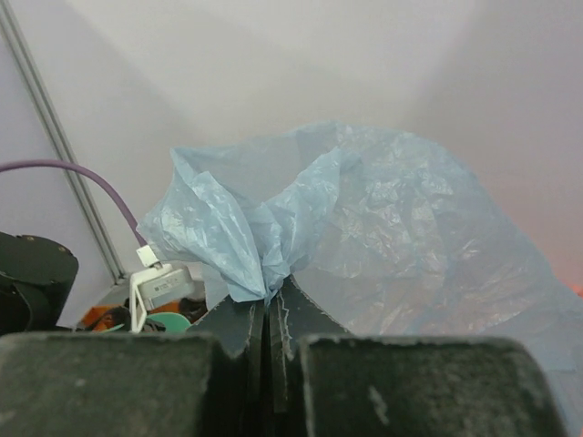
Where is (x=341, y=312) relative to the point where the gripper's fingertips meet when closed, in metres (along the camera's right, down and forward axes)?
(0.030, 0.022, 0.016)

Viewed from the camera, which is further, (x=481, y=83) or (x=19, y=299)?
(x=481, y=83)

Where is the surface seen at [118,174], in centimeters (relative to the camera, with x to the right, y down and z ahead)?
(-43.8, -11.2, 97.6)

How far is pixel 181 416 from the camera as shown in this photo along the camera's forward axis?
0.029 m

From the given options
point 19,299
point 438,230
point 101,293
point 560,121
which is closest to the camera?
point 438,230

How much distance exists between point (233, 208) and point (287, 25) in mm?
663

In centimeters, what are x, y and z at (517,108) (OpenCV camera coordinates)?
(35.8, -17.4, 63.8)

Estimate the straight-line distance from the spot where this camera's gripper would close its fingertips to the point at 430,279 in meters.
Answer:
0.073

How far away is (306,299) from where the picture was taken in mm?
100

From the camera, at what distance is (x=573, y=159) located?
2.121 feet

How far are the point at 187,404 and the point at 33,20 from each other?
1.083 metres

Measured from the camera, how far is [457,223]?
17.7 centimetres

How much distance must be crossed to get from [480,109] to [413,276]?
0.584 m

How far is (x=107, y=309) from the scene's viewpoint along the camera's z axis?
0.899 metres

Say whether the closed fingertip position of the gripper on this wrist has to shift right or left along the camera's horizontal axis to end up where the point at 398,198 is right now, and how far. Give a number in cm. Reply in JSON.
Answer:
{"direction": "right", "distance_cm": 5.5}

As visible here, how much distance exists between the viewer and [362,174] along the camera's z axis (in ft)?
0.551

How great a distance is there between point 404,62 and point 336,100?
129 mm

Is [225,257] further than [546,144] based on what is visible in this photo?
No

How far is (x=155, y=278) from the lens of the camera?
1.028ft

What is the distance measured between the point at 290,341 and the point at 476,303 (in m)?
0.131

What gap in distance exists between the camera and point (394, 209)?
17.1cm

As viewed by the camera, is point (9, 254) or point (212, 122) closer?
point (9, 254)

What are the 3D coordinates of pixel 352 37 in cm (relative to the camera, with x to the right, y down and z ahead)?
(10.2, -30.2, 66.2)

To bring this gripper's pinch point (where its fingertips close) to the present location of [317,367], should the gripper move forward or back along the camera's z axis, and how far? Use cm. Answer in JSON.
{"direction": "back", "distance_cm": 11.7}

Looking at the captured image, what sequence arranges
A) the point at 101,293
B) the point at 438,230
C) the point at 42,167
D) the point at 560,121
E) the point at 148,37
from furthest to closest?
the point at 101,293
the point at 42,167
the point at 148,37
the point at 560,121
the point at 438,230

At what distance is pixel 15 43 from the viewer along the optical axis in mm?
845

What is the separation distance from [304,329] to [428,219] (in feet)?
0.370
